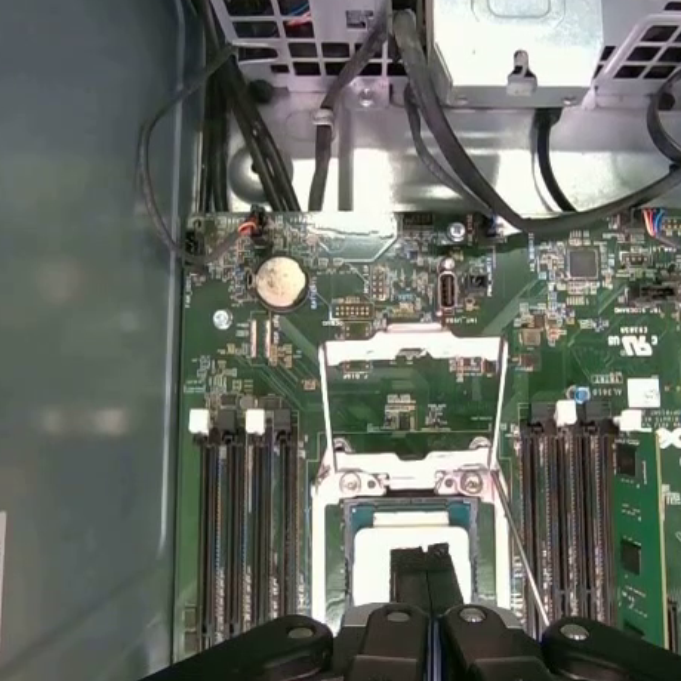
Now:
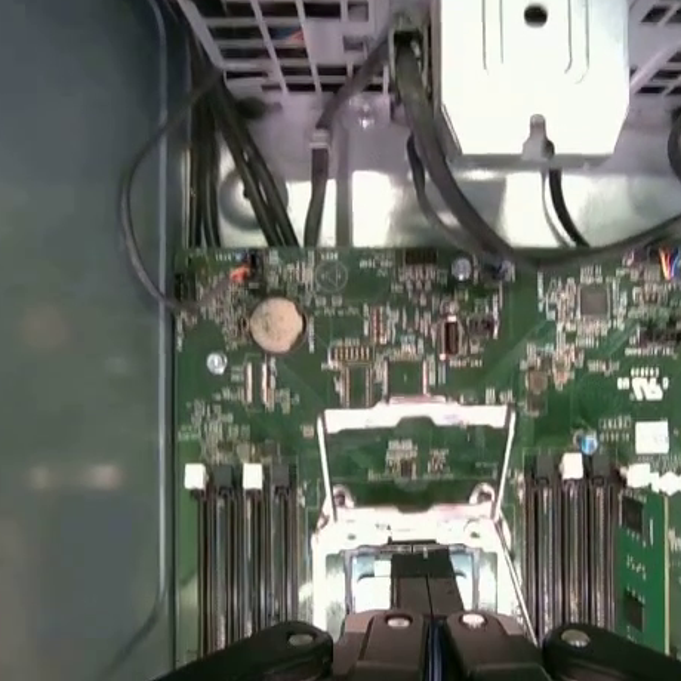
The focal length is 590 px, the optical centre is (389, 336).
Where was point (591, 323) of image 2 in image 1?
[581, 283]
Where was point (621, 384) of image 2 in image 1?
[611, 340]
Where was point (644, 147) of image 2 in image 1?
[626, 126]
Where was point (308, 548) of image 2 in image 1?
[308, 500]
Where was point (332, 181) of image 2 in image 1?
[334, 157]
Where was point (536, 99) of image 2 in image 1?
[519, 40]
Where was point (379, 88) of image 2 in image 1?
[379, 68]
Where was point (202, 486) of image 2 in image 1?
[205, 431]
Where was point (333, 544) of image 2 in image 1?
[333, 494]
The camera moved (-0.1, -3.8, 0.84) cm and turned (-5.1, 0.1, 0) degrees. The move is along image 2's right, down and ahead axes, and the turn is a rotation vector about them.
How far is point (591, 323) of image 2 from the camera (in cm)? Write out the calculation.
In image 1: (581, 283)
Lens distortion: small
Without the rotation = (581, 283) rotated by (5.1, -0.1, 0) degrees = (582, 230)
Shift in y = 230 - 323 = -93 px
Pixels from centre = 230 - 336 = -106 px
Depth = (focal length · move down - pixels from centre · move ahead) / shift = (590 · (-3.8) - (-106) · 0.84) / (-93) = (-2242 - (-89.04)) / (-93) = -2152.96 / (-93) = 23.2 cm
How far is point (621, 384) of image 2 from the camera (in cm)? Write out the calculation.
In image 1: (611, 340)
Lens distortion: small
Without the rotation = (611, 340) rotated by (5.1, -0.1, 0) degrees = (611, 287)
Shift in y = 287 - 384 = -97 px
Pixels from centre = 287 - 336 = -49 px
Depth = (focal length · move down - pixels from centre · move ahead) / shift = (590 · (-3.8) - (-49) · 0.84) / (-97) = (-2242 - (-41.16)) / (-97) = -2200.84 / (-97) = 22.7 cm
